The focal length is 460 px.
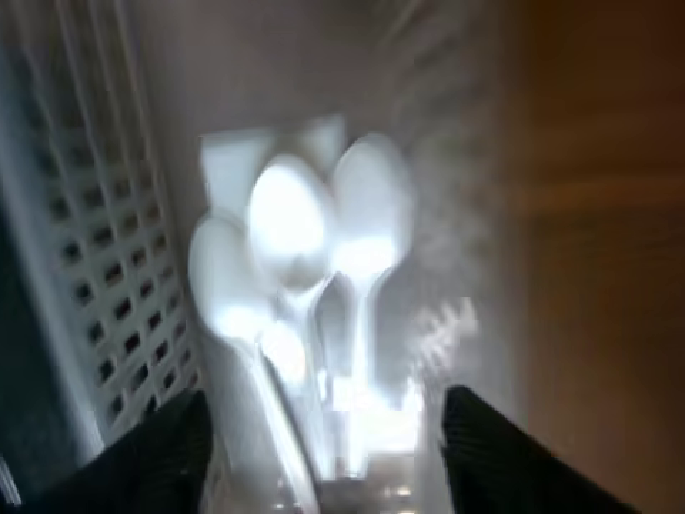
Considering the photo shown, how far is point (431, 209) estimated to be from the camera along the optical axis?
8.62 inches

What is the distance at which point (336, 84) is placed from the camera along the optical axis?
0.661 ft

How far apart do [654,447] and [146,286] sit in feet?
0.890

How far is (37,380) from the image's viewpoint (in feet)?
0.765

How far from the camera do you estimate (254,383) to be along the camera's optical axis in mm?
237

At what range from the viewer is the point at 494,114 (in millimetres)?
208

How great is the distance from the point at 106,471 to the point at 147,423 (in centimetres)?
1.4

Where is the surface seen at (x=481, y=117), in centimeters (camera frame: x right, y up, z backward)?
(6.1, 6.2, -20.8)

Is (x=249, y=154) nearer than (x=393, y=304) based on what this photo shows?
Yes

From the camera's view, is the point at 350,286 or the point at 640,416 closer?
the point at 350,286

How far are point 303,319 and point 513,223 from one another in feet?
0.355

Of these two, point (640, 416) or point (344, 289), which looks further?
point (640, 416)

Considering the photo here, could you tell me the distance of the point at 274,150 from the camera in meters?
0.206

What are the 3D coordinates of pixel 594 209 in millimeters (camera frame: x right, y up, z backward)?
(116, 22, -219)

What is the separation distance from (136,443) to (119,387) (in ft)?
0.351

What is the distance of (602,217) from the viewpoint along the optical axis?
220 mm

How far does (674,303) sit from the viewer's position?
0.232 meters

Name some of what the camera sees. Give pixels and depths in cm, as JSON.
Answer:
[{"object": "spoons", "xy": [308, 243], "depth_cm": 20.8}]
